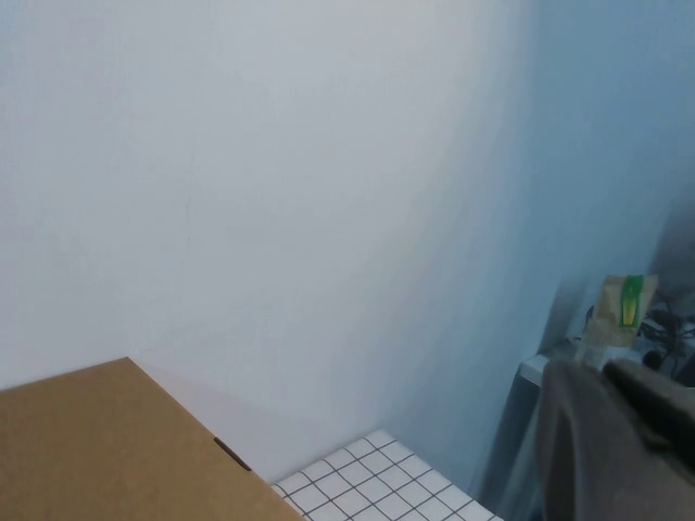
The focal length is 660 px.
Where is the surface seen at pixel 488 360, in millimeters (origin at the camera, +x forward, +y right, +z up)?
(1220, 254, -173)

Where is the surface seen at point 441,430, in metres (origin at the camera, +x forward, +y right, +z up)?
(1.205, 0.166, -0.297)

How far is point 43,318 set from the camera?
0.57m

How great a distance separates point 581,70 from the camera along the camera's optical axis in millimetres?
1020

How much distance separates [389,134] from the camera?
783mm

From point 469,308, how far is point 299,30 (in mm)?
598

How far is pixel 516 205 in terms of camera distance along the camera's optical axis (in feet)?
3.47

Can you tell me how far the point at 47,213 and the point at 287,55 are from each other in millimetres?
264

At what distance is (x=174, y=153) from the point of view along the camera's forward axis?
23.49 inches

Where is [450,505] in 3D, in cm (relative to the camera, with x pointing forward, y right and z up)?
(92.8, 13.9, -33.3)

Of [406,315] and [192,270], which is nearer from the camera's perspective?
[192,270]

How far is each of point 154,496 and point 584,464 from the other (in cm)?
48.9

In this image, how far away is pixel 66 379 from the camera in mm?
615

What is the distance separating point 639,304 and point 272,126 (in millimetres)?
1005

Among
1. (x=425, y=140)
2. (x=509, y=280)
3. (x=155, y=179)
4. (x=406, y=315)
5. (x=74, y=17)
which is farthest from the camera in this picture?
(x=509, y=280)

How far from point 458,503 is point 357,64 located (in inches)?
24.15

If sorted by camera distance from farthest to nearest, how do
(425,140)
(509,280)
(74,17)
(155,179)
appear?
1. (509,280)
2. (425,140)
3. (155,179)
4. (74,17)

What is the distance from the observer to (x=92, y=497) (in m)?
0.50

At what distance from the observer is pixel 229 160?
640mm

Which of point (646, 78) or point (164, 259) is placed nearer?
point (164, 259)

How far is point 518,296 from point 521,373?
222 millimetres

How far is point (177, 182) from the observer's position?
2.002 feet
